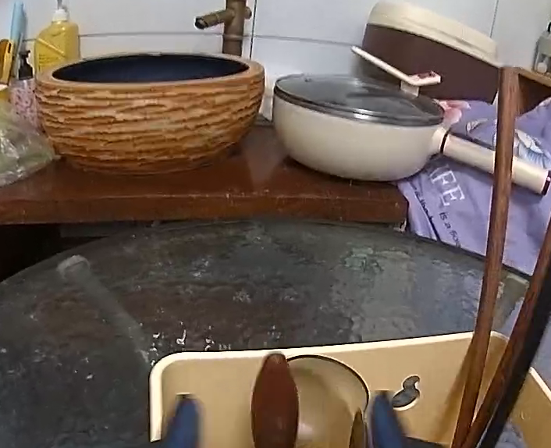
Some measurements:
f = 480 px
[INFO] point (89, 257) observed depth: 498 millimetres
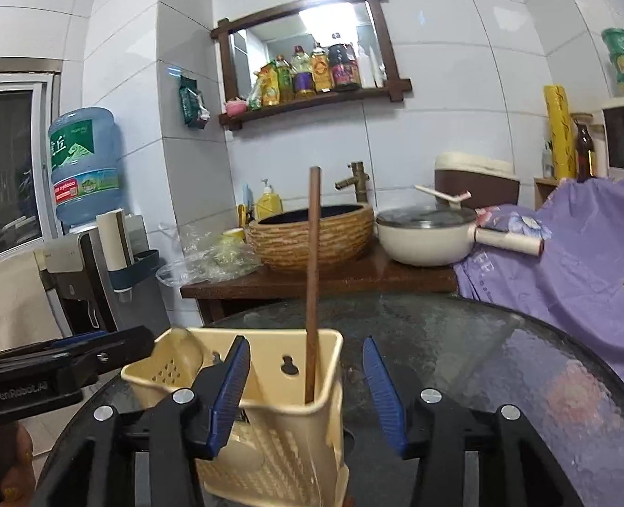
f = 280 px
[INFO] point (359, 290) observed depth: 675 millimetres
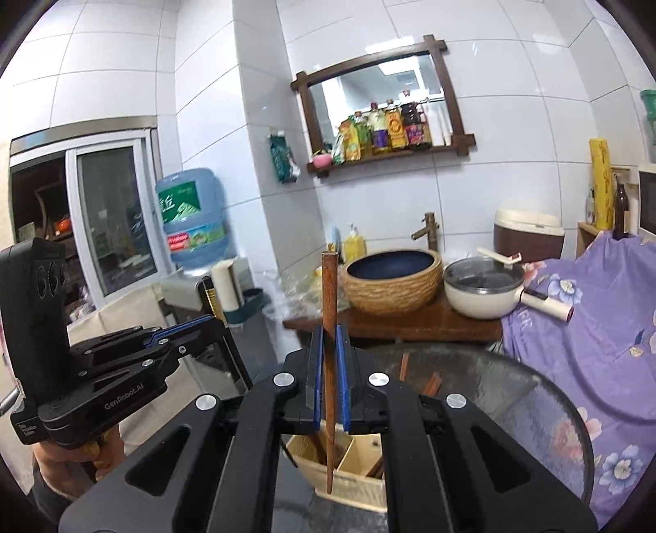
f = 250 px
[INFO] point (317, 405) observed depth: 72 millimetres
